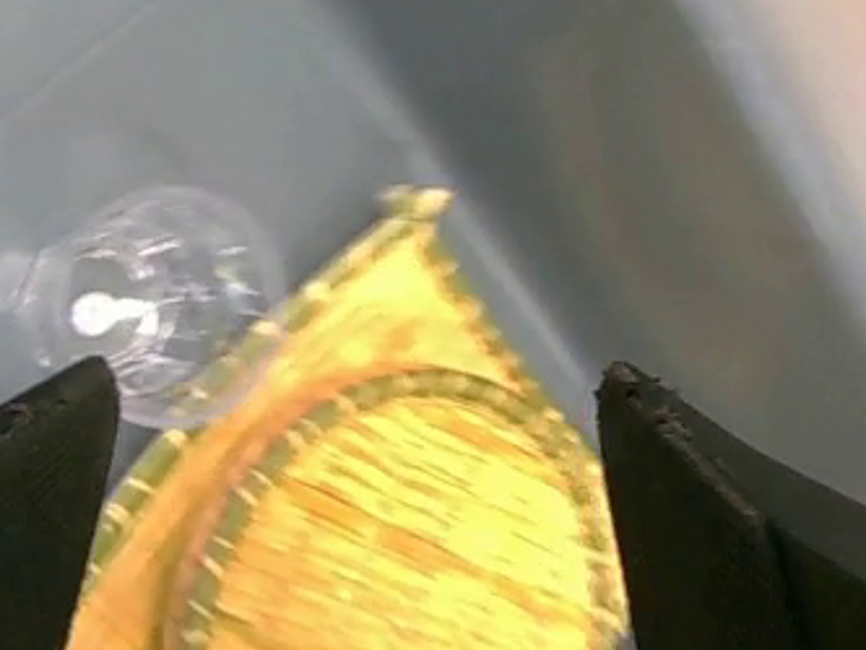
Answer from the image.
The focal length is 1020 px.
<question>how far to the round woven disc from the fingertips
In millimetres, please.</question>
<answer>Around 235 mm to the round woven disc.</answer>
